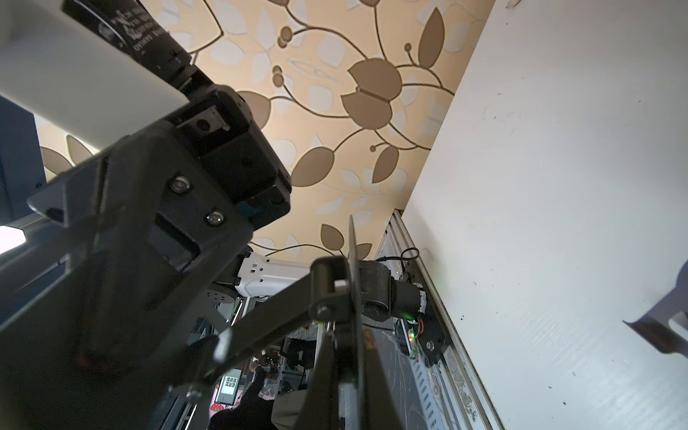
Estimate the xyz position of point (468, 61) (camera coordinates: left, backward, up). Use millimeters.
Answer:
(-288, -584, 337)

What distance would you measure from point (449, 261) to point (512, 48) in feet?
1.162

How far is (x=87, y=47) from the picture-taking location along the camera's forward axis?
0.101 metres

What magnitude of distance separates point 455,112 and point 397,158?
0.179m

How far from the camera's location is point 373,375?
0.237 ft

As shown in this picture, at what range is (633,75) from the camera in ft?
0.744

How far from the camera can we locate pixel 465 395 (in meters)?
0.317

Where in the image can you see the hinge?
(326, 283)

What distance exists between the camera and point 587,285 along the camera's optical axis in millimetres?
221

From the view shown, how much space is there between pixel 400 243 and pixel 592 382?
0.441 m

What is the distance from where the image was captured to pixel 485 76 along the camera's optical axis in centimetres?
46.7

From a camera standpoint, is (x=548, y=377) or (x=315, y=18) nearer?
(x=548, y=377)

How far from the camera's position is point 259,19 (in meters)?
0.541

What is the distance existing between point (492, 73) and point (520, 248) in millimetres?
321

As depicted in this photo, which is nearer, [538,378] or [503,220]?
[538,378]

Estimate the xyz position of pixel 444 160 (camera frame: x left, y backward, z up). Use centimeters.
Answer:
(-21.2, -53.8, 10.5)

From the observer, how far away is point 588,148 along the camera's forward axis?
25.0 centimetres

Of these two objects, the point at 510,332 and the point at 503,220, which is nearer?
the point at 510,332
